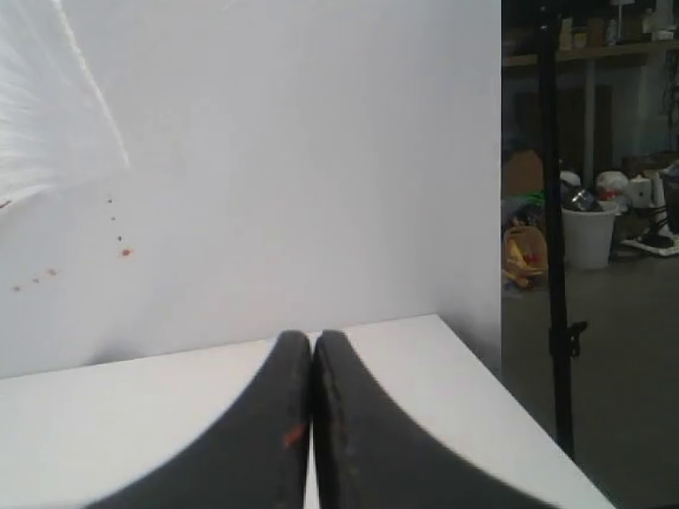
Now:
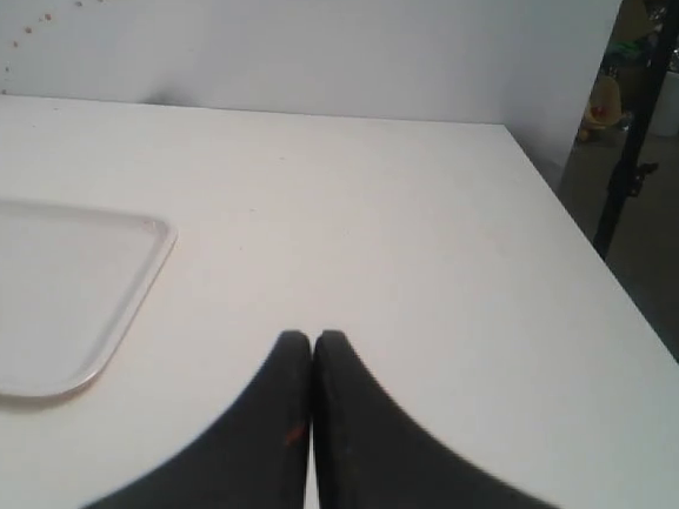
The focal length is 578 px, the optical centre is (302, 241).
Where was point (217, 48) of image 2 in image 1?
[154, 300]
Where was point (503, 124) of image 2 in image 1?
[435, 313]
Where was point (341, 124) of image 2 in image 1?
hidden
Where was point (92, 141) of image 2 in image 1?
[36, 420]
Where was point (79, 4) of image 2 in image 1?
[16, 288]
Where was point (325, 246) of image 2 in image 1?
hidden
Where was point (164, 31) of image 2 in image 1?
[101, 295]
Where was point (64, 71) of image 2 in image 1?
[5, 351]
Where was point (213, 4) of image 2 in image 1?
[145, 263]
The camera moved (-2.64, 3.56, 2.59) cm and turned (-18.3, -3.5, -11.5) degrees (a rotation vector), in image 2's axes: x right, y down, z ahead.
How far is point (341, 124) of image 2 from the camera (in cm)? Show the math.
In image 1: hidden, so can't triangulate
Depth by eye ≈ 69.1 cm
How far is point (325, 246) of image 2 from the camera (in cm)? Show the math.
In image 1: hidden, so can't triangulate
Depth by eye ≈ 46.6 cm
